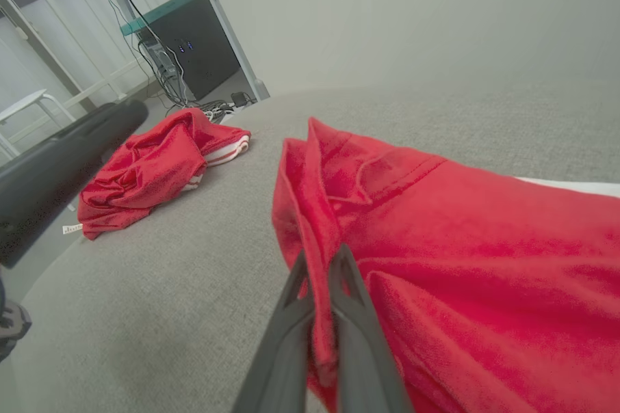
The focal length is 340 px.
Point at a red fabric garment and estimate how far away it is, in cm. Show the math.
Location: (155, 167)
Edge pixels: (78, 211), (225, 125)
Apparent span = sqrt((225 - 78)^2 + (211 - 125)^2) = 170 px
Real span: about 18.6 cm
Depth = focal length * real span / apparent span = 340 * 18.6 / 170 = 37.2 cm
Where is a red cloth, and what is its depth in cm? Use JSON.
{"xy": [528, 264], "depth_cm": 12.3}
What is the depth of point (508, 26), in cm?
54.6
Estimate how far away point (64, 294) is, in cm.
33.7
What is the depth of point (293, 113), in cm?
44.0
